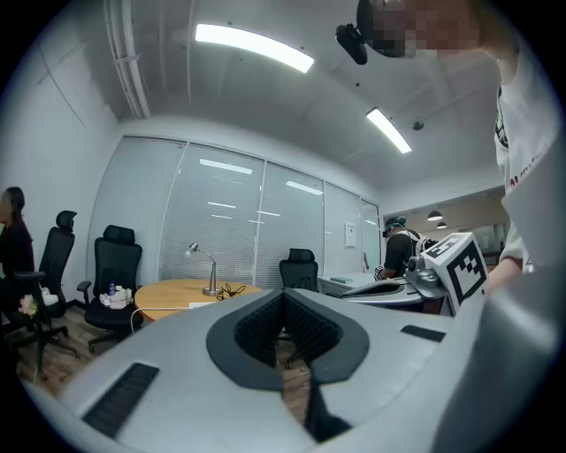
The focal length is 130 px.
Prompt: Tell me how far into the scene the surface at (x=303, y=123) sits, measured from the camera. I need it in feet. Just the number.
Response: 7.7

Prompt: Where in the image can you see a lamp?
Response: (x=212, y=277)

